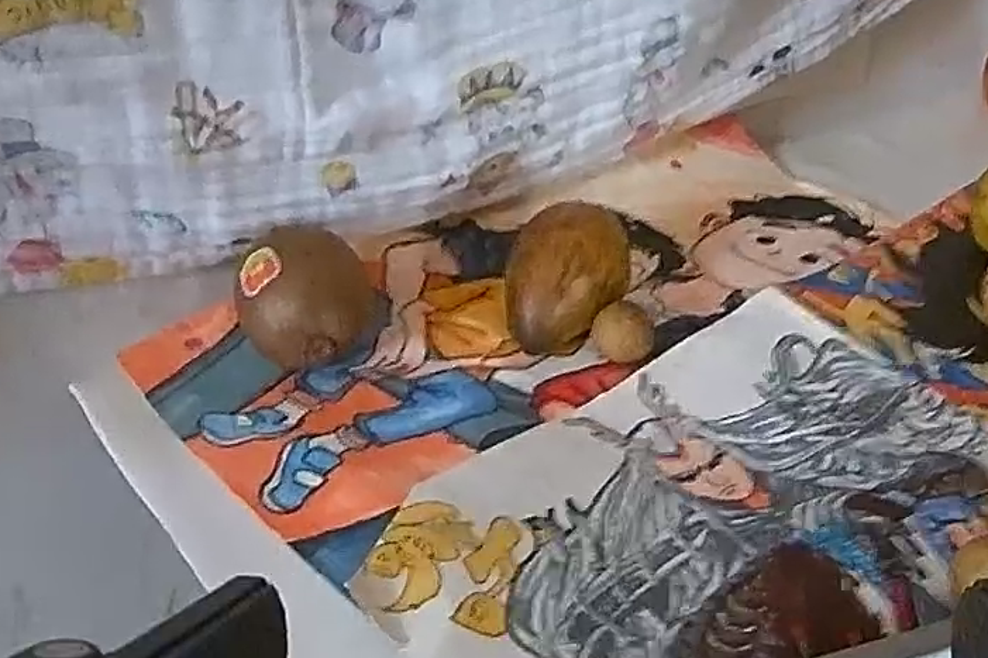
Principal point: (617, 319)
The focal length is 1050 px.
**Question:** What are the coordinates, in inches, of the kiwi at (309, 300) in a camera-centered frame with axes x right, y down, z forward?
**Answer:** (-4.8, -0.5, 15.8)

